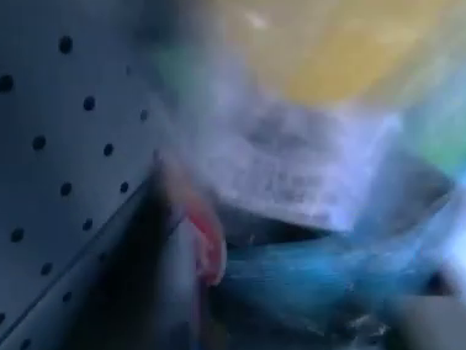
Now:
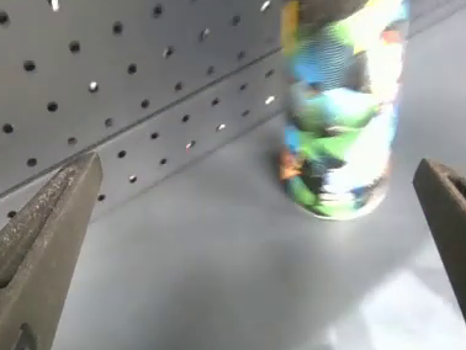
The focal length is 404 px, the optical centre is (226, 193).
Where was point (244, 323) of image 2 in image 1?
out of view
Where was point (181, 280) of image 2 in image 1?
out of view
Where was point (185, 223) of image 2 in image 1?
out of view
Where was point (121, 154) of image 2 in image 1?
out of view
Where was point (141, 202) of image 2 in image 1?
out of view
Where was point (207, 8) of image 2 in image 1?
[4, 199]
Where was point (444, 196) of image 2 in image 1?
on the gripper
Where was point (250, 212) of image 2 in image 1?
out of view
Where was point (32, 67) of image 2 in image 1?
out of view
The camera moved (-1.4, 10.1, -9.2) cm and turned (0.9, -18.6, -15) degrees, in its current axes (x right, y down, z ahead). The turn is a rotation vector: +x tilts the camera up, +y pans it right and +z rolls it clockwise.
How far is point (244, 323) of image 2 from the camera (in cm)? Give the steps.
Same point in image 1: out of view, so can't triangulate
Depth by eye ≈ 22.1 cm
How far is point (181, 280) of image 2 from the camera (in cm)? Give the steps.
Same point in image 1: out of view, so can't triangulate
Depth by eye ≈ 24.3 cm
